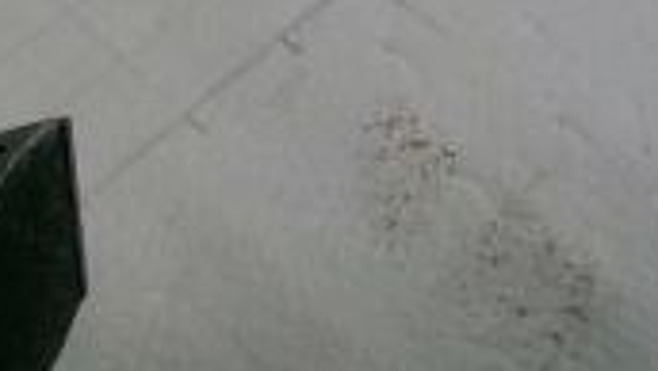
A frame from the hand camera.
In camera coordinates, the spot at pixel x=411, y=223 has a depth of 134 mm.
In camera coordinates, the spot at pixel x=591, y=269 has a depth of 127 mm.
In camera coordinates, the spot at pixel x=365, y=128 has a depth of 144 mm.
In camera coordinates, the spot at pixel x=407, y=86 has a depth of 148 mm.
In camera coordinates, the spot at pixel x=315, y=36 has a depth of 156 mm.
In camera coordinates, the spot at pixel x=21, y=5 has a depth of 169 mm.
